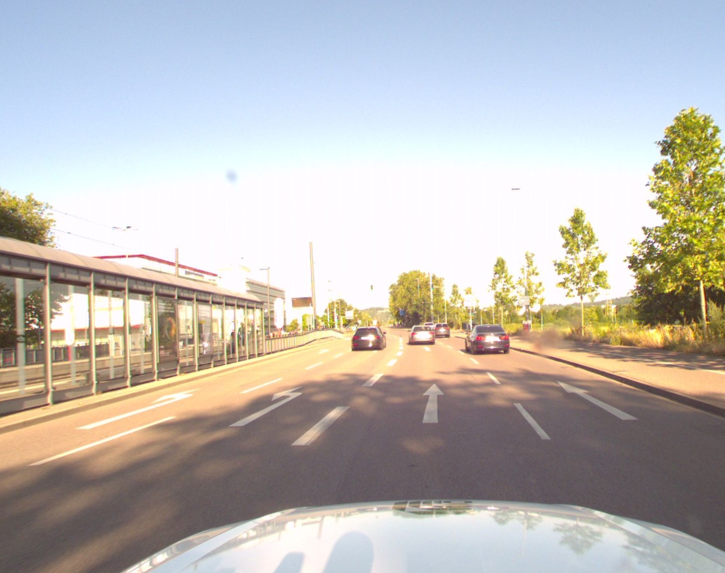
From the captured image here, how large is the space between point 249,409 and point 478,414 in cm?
436

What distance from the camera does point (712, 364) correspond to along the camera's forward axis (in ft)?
37.4

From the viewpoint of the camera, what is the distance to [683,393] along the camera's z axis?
8245 millimetres

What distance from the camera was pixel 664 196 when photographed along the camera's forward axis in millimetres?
16669

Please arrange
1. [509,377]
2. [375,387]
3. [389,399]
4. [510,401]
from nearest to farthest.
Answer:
[510,401], [389,399], [375,387], [509,377]

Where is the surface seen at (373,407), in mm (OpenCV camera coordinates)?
(252, 2212, 8984)

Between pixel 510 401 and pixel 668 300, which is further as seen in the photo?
pixel 668 300

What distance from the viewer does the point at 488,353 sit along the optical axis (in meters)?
23.0

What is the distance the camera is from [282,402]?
33.3ft

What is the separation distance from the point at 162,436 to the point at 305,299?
33.6m

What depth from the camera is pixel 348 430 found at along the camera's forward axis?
720 centimetres

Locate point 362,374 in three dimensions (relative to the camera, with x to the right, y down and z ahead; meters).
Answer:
(0.07, 2.71, 15.23)

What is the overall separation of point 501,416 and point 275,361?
15.9 m

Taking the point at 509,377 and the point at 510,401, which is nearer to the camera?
the point at 510,401

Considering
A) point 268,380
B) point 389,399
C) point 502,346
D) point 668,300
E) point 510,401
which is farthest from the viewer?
point 668,300

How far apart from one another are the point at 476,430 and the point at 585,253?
26.3 metres

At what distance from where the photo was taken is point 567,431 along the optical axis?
6.51 metres

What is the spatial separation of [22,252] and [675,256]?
1777 cm

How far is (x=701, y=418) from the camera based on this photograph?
21.7ft

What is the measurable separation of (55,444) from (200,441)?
6.64ft

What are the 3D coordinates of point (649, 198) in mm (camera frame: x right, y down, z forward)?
(10521, -3185, 16863)

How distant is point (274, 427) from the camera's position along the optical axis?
762 cm

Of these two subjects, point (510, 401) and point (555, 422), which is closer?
point (555, 422)
